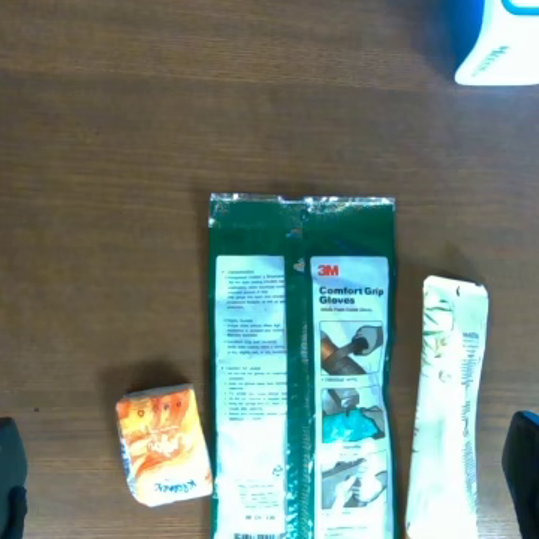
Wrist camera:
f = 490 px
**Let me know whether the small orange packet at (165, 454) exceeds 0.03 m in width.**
Yep.

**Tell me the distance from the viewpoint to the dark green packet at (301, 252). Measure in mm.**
365 mm.

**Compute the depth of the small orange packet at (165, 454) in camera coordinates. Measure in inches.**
12.9 in.

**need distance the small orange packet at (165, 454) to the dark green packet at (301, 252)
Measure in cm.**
17.1 cm.

